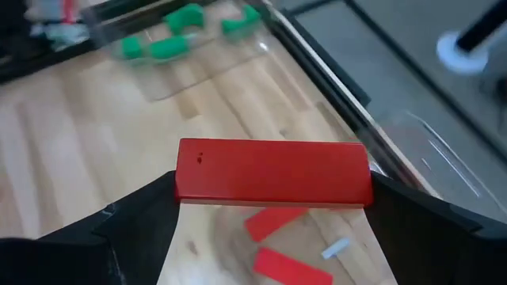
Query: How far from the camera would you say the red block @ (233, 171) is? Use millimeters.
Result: It's roughly 96 millimeters from the lens.
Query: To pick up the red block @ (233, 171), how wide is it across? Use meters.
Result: I'd say 0.024 meters.
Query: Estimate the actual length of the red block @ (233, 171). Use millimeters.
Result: It comes to about 72 millimeters.
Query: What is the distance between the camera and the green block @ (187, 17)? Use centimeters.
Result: Close to 43.8 centimeters.
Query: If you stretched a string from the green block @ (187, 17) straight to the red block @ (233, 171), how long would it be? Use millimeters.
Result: That's roughly 420 millimeters.
